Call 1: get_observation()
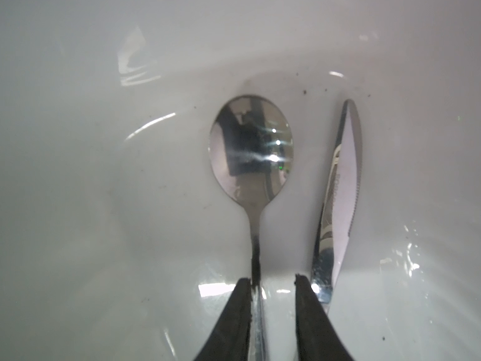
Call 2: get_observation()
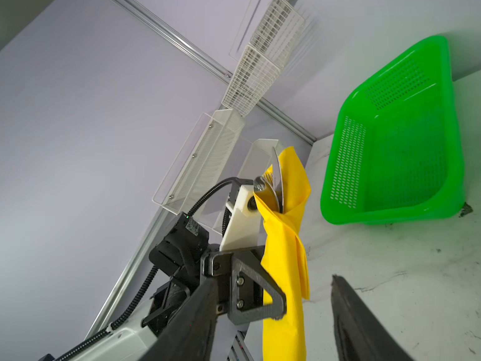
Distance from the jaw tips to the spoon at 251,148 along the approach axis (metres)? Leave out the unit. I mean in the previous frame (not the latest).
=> 0.020
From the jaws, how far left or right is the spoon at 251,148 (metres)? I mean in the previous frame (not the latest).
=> left: 0.007
